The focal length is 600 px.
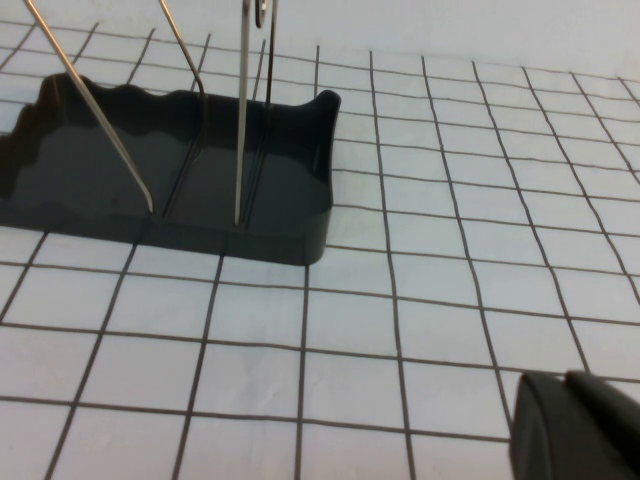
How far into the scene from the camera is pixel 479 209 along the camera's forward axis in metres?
0.403

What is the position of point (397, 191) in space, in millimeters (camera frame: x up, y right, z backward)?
(41, 53, -407)

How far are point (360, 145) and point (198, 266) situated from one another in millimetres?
170

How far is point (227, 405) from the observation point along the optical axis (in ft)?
0.904

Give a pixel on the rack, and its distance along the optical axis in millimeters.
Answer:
[290,215], 383 millimeters

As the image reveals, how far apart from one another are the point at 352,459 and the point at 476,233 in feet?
0.588

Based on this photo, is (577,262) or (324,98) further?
(324,98)

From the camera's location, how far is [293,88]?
494 mm

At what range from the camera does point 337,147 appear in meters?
0.439

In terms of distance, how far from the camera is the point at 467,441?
27.7cm

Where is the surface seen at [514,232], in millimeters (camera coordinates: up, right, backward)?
(13, 126, -390)

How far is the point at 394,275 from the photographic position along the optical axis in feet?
1.140

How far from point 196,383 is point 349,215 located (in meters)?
0.152

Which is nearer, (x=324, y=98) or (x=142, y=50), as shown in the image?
(x=324, y=98)

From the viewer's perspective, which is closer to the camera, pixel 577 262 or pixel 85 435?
pixel 85 435

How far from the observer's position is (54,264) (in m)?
0.323

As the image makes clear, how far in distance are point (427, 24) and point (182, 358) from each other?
0.394m

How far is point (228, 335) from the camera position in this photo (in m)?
0.302
